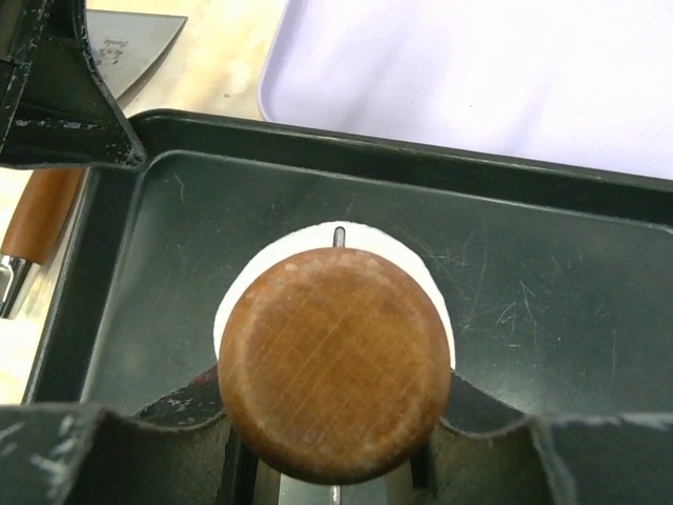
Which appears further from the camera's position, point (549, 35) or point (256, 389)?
point (549, 35)

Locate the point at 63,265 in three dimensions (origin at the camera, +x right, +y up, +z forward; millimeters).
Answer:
(-152, -7, 255)

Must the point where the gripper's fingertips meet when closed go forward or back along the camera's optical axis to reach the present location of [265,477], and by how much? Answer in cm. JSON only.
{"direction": "back", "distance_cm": 7.0}

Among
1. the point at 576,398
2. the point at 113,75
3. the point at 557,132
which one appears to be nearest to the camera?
the point at 576,398

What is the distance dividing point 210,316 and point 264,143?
10.4cm

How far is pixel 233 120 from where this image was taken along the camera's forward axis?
0.258 metres

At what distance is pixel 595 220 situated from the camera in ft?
0.790

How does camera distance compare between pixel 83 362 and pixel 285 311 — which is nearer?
pixel 285 311

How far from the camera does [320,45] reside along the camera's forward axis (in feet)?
0.970

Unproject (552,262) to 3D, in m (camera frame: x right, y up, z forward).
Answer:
(0.115, -0.005, 0.239)

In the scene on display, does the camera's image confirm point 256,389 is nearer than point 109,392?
Yes

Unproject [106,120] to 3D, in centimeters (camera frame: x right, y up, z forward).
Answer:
(-11.4, 6.6, 22.8)

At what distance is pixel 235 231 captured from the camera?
0.273 m

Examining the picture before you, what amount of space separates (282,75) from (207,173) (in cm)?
8.0

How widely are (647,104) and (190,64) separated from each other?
28.4 centimetres

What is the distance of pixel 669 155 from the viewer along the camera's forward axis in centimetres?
24.3

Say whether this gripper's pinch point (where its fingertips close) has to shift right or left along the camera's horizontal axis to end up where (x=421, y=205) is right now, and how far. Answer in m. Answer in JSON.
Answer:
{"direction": "right", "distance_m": 0.048}

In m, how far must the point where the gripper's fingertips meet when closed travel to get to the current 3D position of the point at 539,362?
0.136

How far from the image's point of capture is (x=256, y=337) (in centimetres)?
6.7

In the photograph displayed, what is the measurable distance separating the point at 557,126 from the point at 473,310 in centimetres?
11.8

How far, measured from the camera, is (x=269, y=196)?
27.5 centimetres

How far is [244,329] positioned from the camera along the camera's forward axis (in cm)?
6.8

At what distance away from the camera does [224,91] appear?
300 millimetres

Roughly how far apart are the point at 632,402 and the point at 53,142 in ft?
1.008

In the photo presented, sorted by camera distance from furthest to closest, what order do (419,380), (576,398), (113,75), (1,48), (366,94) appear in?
(113,75) → (366,94) → (576,398) → (1,48) → (419,380)

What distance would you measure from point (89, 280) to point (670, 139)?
13.24 inches

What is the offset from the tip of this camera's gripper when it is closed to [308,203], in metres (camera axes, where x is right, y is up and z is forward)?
(-0.016, 0.050, 0.121)
